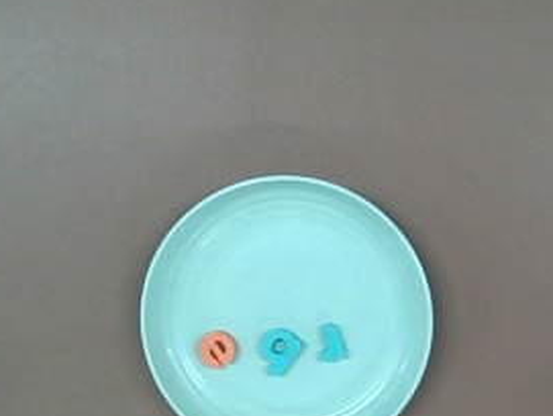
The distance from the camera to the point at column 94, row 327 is 22.8 in.
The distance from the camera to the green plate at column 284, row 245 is 21.8 in.
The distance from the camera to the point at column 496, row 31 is 21.0 in.
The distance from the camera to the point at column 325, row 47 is 21.7 in.
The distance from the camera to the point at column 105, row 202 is 22.6 in.
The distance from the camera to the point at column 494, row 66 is 21.1 in.
